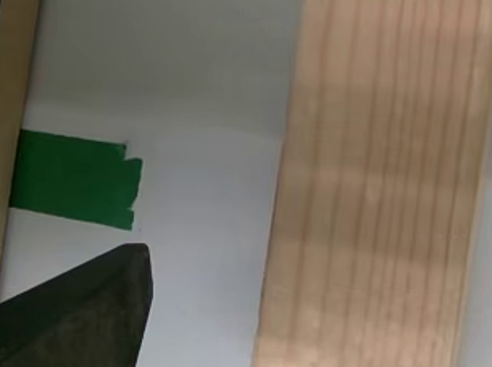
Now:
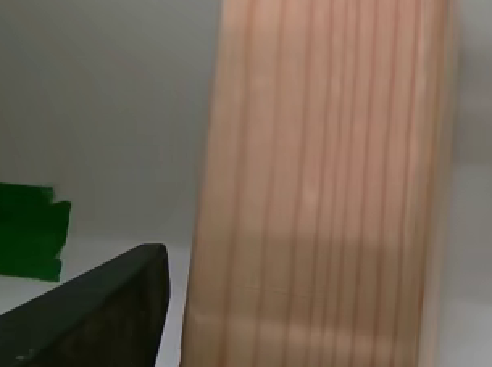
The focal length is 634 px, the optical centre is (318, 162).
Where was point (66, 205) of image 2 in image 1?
[138, 162]
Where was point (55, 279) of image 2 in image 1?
[129, 227]
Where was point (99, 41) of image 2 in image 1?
[167, 11]
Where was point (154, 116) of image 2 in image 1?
[218, 86]
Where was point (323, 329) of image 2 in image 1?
[378, 309]
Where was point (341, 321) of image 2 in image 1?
[393, 304]
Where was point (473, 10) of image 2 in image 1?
out of view
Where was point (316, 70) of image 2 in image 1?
[382, 89]
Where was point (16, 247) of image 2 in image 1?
[94, 197]
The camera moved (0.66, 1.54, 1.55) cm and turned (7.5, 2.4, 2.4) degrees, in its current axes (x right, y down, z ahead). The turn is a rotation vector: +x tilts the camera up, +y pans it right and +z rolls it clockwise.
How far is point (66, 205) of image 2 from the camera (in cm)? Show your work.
Same point in image 1: (138, 162)
Lens distortion: small
Corrected for the turn = (138, 162) rotated by (-7.5, -2.4, -2.4) degrees = (109, 254)
Shift in y = 254 - 205 = 49 px
Pixels from centre = 254 - 162 = 92 px
Depth = (focal length · move down - pixels from centre · move ahead) / shift = (634 · 1.54 - 92 · 1.55) / 49 = (976.36 - 142.6) / 49 = 833.76 / 49 = 17.0 cm
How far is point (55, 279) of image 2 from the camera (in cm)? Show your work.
Same point in image 1: (129, 227)
Lens distortion: small
Corrected for the turn = (129, 227) rotated by (-7.5, -2.4, -2.4) degrees = (100, 323)
Shift in x = 100 - 55 = 45 px
Pixels from centre = 100 - 318 = -218 px
Depth = (focal length · move right - pixels from centre · move ahead) / shift = (634 · 0.66 - (-218) · 1.55) / 45 = (418.44 - (-337.9)) / 45 = 756.34 / 45 = 16.8 cm
